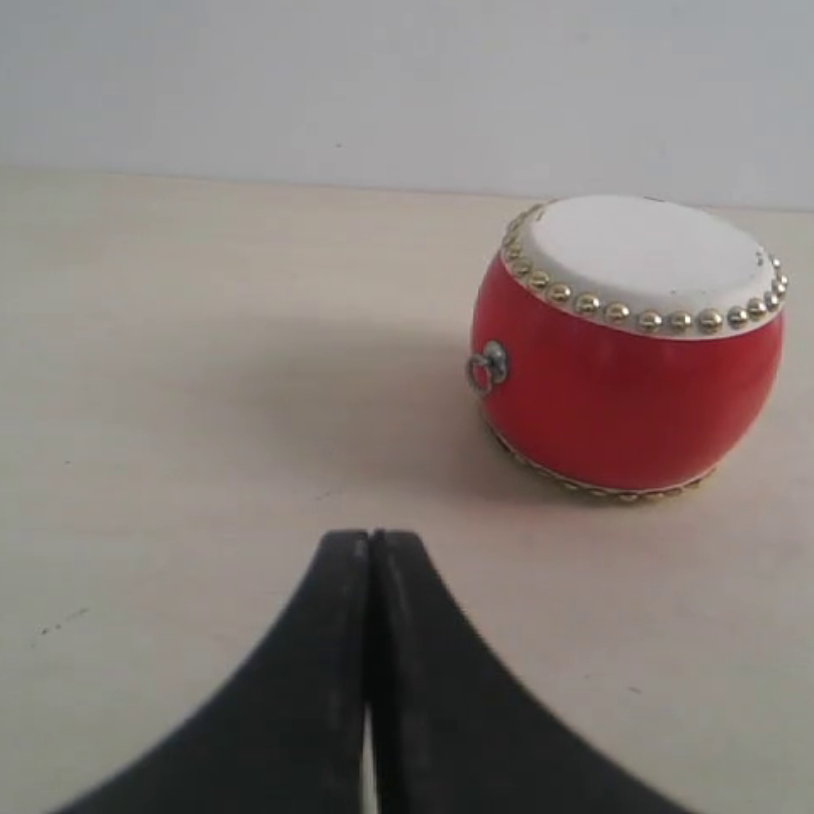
For the red drum, the width is 13.1 centimeters.
